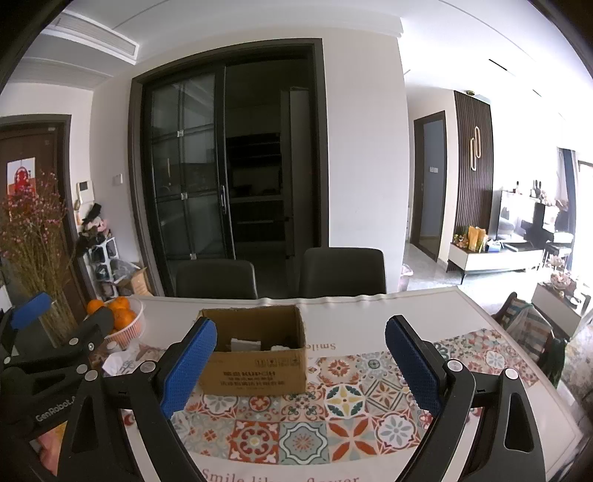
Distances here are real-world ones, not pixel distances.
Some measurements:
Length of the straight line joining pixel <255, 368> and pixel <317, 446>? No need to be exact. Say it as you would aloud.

twenty centimetres

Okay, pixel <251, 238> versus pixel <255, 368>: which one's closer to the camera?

pixel <255, 368>

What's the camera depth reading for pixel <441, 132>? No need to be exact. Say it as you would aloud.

two hundred fifty-one centimetres

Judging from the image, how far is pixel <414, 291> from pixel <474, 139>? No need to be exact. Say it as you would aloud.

two hundred forty-seven centimetres

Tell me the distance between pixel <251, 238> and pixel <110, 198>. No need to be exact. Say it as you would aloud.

two hundred twenty-nine centimetres

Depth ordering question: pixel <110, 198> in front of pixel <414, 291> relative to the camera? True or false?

false

